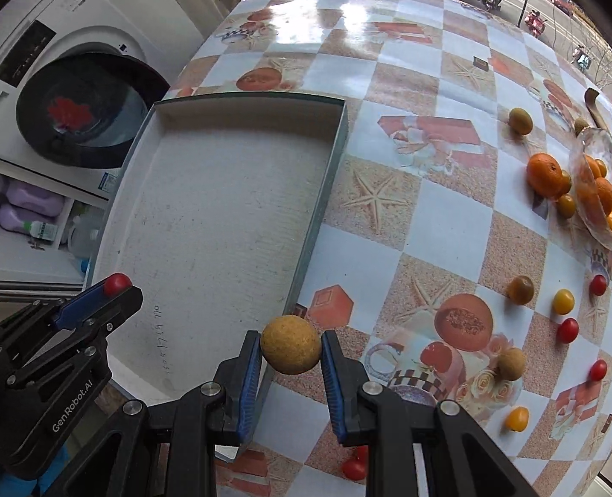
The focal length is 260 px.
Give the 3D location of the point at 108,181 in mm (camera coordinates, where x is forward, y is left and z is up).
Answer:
(734, 705, 263)

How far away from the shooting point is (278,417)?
176 mm

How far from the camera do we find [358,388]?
7.2cm

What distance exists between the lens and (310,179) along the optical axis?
0.669 feet

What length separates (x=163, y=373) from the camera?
19.7 centimetres

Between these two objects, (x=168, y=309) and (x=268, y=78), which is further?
(x=268, y=78)

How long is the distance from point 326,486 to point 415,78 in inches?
15.22

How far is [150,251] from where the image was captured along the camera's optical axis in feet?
0.73

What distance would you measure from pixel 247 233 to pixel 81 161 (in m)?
0.81

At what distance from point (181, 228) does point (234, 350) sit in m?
0.12

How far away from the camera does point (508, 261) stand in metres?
0.16

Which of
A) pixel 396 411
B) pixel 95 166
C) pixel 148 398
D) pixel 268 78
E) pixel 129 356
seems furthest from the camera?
pixel 95 166

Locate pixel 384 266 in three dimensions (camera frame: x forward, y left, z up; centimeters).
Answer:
(18.4, -5.7, -1.2)

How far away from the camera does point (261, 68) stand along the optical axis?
0.802 ft

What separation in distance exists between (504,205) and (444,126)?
0.281 feet

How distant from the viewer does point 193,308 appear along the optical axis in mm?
201

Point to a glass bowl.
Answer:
[595, 230]

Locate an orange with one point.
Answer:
[545,174]

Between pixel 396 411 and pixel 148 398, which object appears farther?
pixel 148 398
